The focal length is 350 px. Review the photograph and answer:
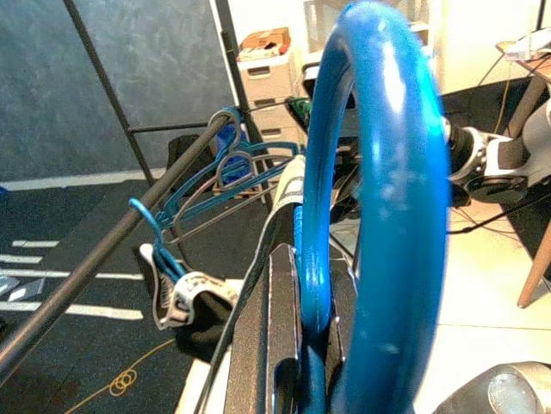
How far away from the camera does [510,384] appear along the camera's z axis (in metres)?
0.361

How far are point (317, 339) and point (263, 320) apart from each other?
1.2 centimetres

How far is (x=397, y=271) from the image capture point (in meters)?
0.056

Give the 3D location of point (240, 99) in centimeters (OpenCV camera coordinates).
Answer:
(-7.1, -20.5, 67.2)

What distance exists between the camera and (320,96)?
0.073 m

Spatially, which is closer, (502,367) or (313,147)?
(313,147)

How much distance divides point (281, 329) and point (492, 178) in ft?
1.287

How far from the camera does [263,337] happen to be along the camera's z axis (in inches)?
2.68

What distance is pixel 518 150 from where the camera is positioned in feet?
1.167

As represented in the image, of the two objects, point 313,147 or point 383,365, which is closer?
point 383,365

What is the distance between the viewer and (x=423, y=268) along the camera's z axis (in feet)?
0.186

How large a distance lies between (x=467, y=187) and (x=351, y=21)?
0.397m

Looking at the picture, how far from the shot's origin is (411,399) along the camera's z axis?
0.060 meters

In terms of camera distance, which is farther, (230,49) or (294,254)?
(230,49)

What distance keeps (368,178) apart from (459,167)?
0.377 m

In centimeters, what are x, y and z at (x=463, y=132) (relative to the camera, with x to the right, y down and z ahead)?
(19.9, -7.9, 37.1)

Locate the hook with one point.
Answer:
(379, 198)

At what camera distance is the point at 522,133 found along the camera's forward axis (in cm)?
35.4
